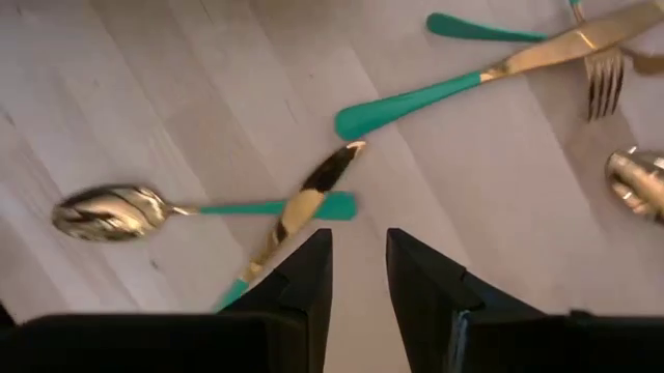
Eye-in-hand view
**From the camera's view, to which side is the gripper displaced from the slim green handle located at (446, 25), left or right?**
left

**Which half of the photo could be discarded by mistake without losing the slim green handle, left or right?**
left

